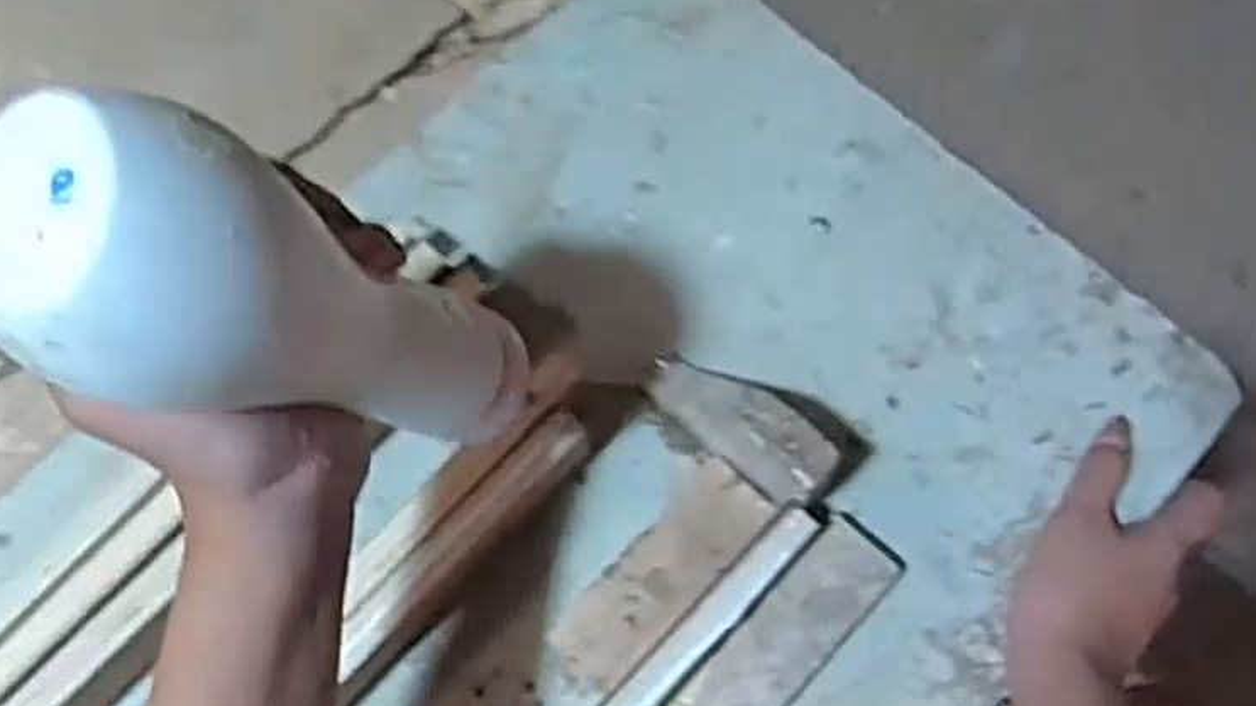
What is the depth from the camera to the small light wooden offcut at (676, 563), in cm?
46.0
